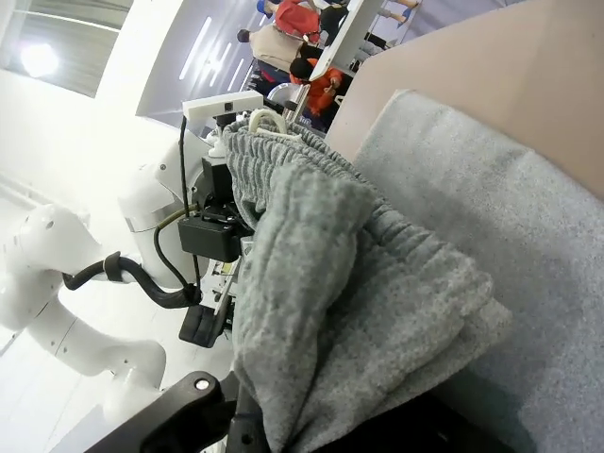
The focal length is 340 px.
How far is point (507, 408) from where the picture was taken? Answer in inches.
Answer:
approx. 4.1 inches
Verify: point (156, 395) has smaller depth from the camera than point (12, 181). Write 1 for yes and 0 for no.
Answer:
1
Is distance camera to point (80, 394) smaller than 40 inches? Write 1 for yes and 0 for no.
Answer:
0
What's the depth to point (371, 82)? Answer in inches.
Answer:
approx. 19.9 inches
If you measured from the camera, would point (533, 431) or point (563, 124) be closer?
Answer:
point (533, 431)
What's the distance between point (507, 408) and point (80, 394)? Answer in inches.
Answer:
approx. 128.9 inches
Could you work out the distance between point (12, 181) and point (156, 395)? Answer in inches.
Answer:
approx. 194.6 inches
